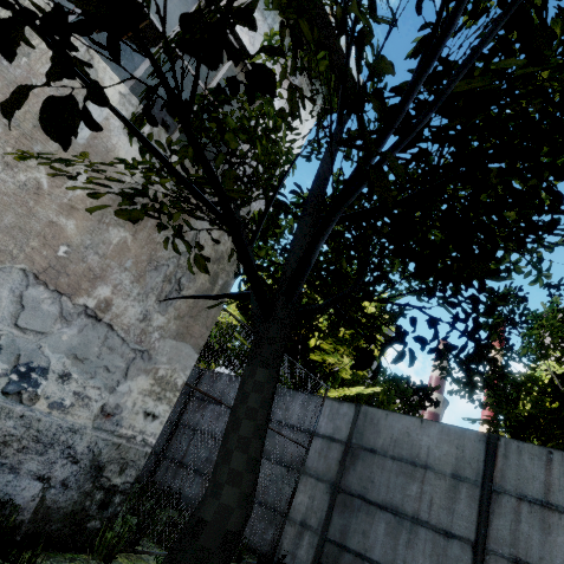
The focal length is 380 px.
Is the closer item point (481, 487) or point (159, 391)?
point (159, 391)

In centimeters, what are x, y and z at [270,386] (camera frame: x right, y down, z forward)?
(-7, 71, 261)

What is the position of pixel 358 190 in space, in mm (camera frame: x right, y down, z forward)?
(464, -544, 2240)

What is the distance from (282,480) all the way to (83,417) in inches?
224

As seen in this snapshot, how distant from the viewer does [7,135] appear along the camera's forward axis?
4248 mm

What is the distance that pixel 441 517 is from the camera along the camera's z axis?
6.84 metres

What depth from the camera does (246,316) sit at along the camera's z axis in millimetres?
12233

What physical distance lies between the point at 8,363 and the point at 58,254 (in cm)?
131

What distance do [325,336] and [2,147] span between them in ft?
14.4

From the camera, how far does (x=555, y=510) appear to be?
6.03 m

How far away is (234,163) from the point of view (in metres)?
6.22

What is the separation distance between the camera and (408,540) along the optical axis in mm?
6942

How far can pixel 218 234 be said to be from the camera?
6544 mm

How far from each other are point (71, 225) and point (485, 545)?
807cm

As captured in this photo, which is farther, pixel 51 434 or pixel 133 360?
pixel 133 360

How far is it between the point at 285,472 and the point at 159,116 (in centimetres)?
1118

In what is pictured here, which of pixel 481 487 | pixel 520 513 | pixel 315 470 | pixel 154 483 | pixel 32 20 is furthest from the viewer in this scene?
pixel 154 483

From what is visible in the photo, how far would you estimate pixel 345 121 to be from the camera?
380 centimetres

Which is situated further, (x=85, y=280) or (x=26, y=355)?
(x=85, y=280)

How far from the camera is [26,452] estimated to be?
14.5ft

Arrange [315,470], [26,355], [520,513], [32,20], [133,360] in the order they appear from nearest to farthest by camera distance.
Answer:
[32,20]
[26,355]
[133,360]
[520,513]
[315,470]

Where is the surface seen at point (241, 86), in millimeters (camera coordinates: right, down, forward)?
(-1042, -5202, 10141)

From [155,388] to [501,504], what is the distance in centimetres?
621
